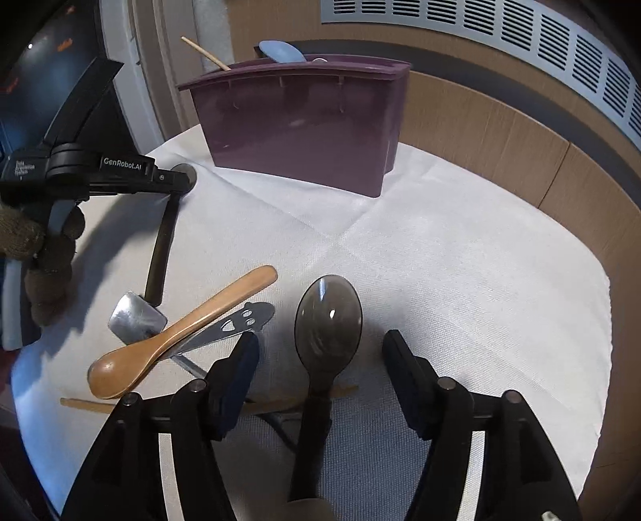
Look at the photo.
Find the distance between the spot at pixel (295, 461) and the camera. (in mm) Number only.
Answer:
86
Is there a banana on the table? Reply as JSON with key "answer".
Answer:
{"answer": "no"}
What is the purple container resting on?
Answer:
It is resting on the white surface of the table.
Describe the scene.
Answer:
Several utensils, including a wooden spoon and a metal spoon with a dark handle, lie on a white-covered round table. A purple container holding a few more utensils stands at the back. Black gripper jaws reach in from the bottom, and another black gripper is visible on the left.
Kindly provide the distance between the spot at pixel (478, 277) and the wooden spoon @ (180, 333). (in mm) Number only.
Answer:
187
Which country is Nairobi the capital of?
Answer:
Nairobi is the capital of Kenya.
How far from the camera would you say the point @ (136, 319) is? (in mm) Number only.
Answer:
123
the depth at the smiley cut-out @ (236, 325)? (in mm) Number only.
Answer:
129
